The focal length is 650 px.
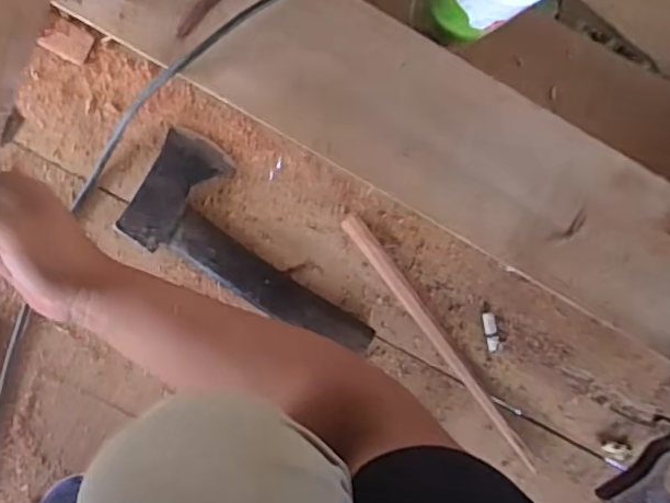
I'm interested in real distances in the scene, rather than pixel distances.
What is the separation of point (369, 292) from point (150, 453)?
1.262ft

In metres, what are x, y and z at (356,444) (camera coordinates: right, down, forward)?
(0.012, 0.118, 0.409)

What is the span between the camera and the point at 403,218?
642 millimetres

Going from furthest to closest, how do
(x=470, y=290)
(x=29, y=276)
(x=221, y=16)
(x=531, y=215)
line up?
(x=470, y=290) > (x=531, y=215) > (x=221, y=16) > (x=29, y=276)

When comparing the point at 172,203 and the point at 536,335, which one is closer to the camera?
the point at 172,203

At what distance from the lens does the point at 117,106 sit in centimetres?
59.7

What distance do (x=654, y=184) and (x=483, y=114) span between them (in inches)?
5.71

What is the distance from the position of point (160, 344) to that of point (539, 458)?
0.422m

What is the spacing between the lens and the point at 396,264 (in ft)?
2.099

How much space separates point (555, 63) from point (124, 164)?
1.340ft

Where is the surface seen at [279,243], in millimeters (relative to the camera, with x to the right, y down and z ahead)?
(-55, -7, 629)

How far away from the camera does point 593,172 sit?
0.556m

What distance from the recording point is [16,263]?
0.409 metres

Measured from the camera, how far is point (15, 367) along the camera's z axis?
0.615 m

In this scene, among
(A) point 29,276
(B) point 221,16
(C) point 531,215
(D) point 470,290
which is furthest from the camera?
(D) point 470,290

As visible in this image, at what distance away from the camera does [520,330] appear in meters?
0.666

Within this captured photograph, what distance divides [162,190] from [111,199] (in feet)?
0.190

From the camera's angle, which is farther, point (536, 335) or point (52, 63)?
point (536, 335)

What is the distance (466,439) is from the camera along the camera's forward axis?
67.7 cm

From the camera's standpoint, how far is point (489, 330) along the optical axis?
66.2cm

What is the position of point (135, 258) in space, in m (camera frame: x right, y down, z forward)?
(-0.196, 0.007, 0.620)

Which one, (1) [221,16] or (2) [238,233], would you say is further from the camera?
(2) [238,233]

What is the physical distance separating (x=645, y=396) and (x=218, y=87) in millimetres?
500
